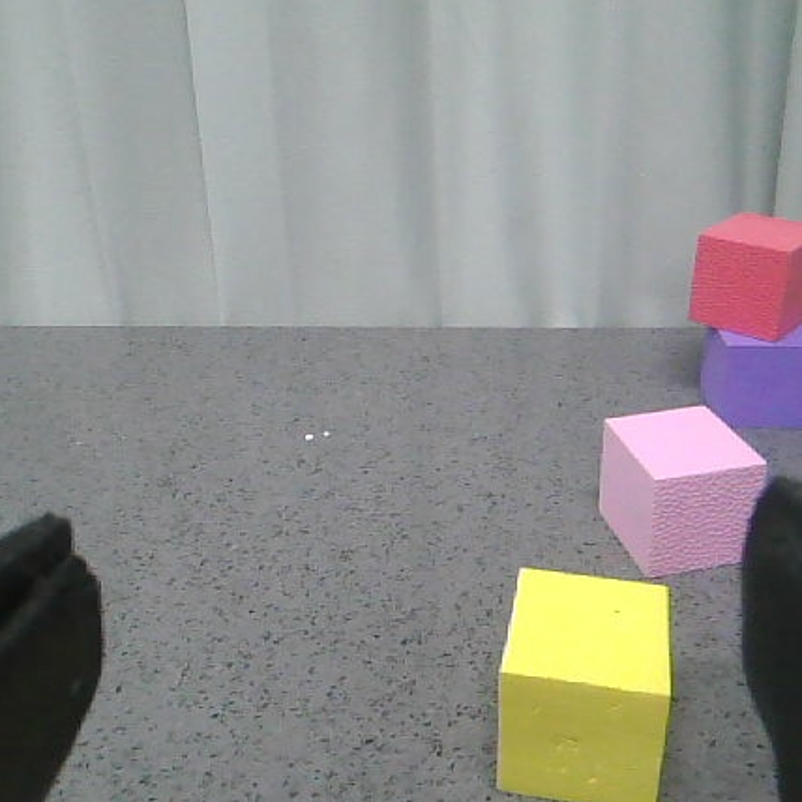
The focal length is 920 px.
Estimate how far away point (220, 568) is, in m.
0.48
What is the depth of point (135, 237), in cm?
73.0
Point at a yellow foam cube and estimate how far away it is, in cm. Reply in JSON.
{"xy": [585, 664], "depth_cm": 33.0}
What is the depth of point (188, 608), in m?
0.45
